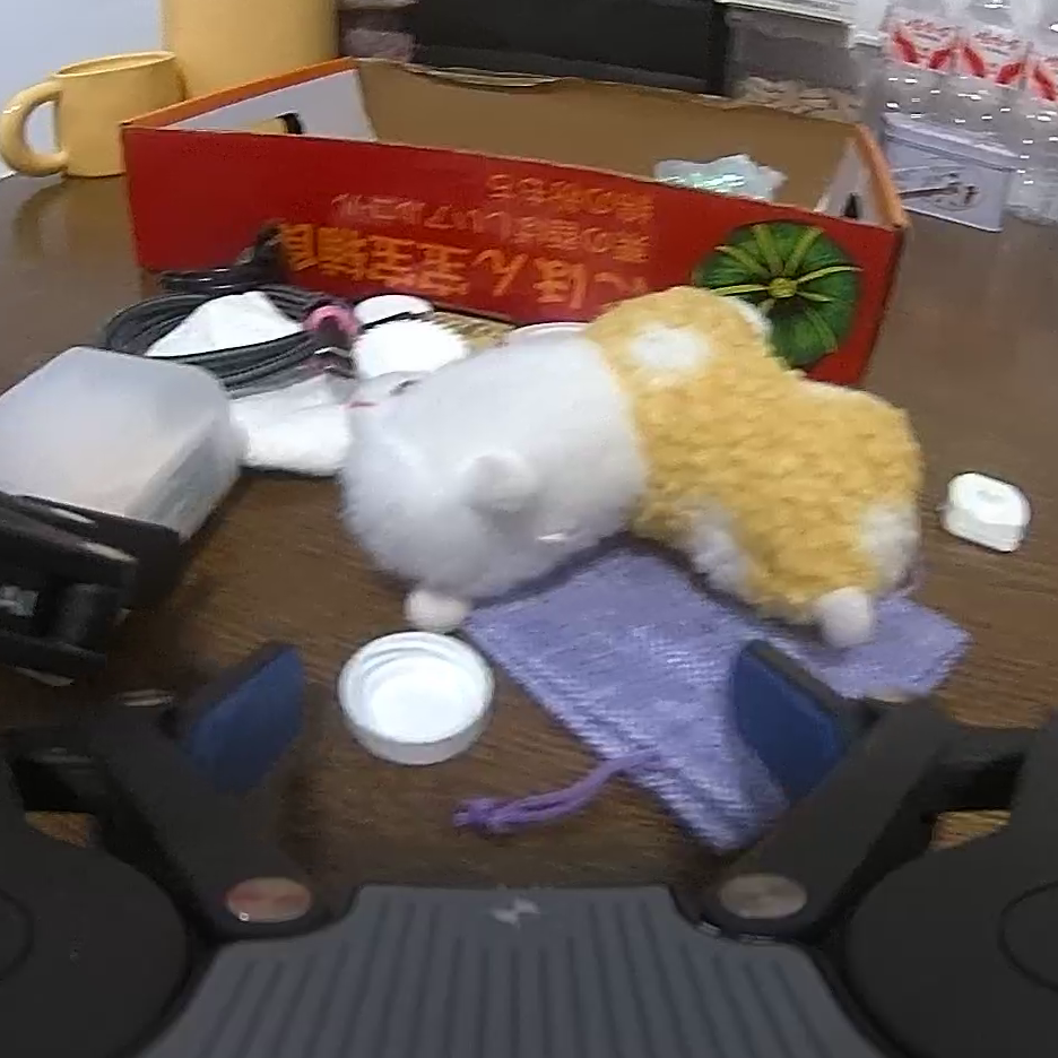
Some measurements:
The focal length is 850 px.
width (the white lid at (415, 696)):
0.032 metres
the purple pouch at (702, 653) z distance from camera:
0.185 metres
